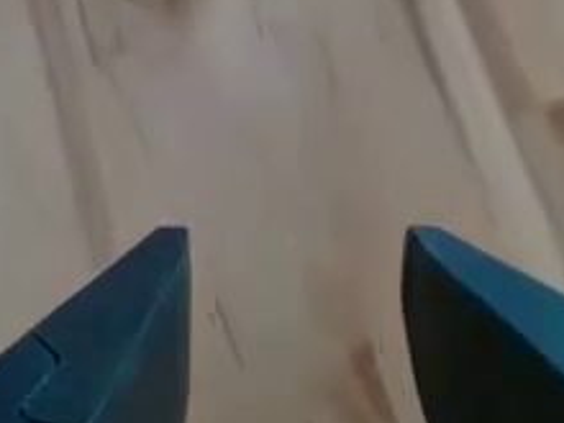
[request] Camera distance of the spot at (562, 98)?
1. 11.9 inches
2. 7.4 inches
[reply] 2
[request] How far back from the lens is the spot at (1, 298)?
1. 11.6 inches
2. 6.4 inches
3. 21.0 inches
[reply] 2
[request] Do you think the spot at (534, 416) or the spot at (237, 188) is closer to the camera?
1. the spot at (534, 416)
2. the spot at (237, 188)
[reply] 1
[request] How far from the camera would you say the spot at (337, 352) is?
1. 4.7 inches
2. 6.6 inches
[reply] 2
[request] What's the distance between the spot at (32, 173) and the spot at (393, 306)?
1. 3.1 inches
2. 1.8 inches
[reply] 1
[request] please estimate depth for the spot at (393, 306)
1. 17.9 inches
2. 11.0 inches
3. 6.8 inches
4. 4.2 inches
[reply] 3
